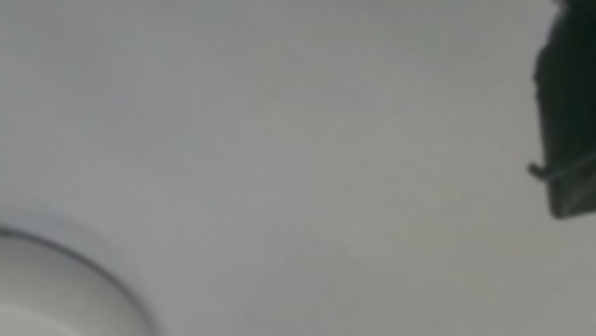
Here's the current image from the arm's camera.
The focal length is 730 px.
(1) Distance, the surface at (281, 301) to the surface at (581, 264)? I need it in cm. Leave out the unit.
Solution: 9.9
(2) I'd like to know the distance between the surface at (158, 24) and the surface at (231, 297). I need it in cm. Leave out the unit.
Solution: 10.6
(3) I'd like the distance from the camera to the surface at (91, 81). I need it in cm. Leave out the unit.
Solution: 18.4
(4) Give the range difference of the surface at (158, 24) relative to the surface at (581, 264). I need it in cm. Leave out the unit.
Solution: -6.5
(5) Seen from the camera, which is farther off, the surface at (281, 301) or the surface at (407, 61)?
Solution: surface at (281, 301)
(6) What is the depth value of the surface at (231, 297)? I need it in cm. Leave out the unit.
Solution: 24.5
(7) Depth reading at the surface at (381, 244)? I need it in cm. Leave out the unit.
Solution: 22.9
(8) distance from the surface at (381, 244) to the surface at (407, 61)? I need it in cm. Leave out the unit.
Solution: 6.8
